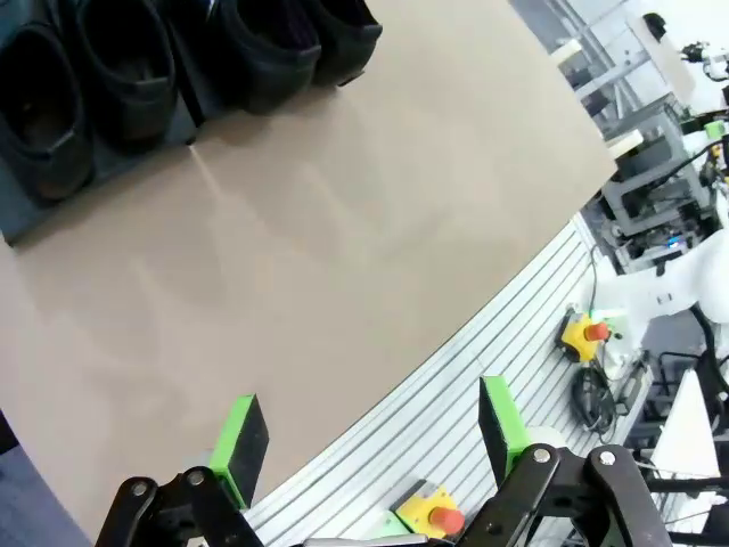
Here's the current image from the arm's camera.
Comparing point (x=183, y=105) and point (x=82, y=124), the more distant object is point (x=183, y=105).
The distance from the camera to the shoes near (x=67, y=80) is 21.9 cm.
A straight line from point (x=198, y=418) to the shoes near (x=67, y=80) would be 32.1 cm long.
Straight-line distance, point (x=82, y=124) to point (x=639, y=52): 259.6 cm.
The camera sees point (x=123, y=366) at a depth of 34.3 cm.
Looking through the camera, point (x=639, y=52) is about 173.4 cm away.
